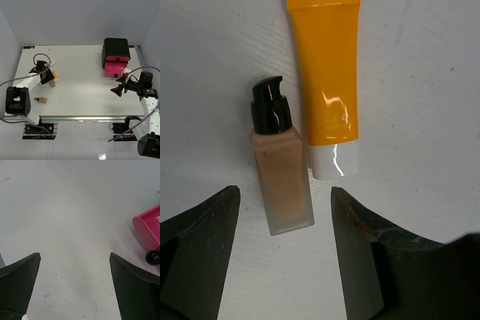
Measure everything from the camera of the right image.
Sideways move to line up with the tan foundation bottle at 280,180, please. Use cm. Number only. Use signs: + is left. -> 0.3
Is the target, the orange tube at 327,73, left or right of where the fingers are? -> right
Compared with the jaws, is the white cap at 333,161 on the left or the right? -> right
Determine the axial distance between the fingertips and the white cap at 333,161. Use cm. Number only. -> 3.4
